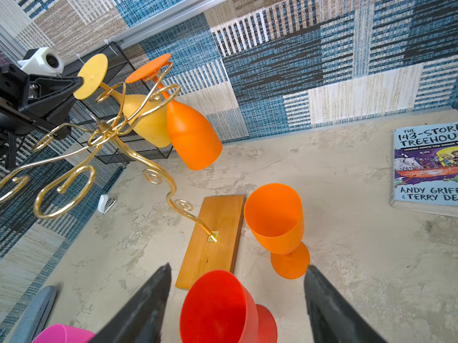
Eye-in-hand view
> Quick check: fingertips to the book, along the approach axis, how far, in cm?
approx. 23.6 cm
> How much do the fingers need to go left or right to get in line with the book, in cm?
right 36.3 cm
